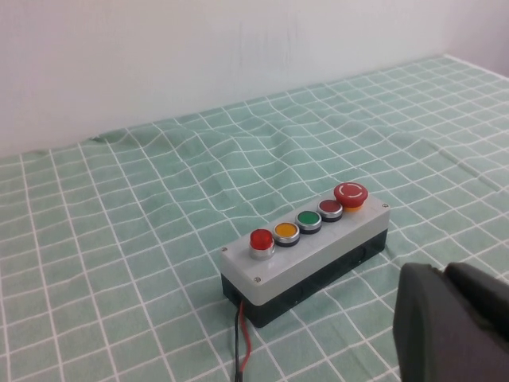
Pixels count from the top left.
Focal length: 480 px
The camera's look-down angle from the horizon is 36°.
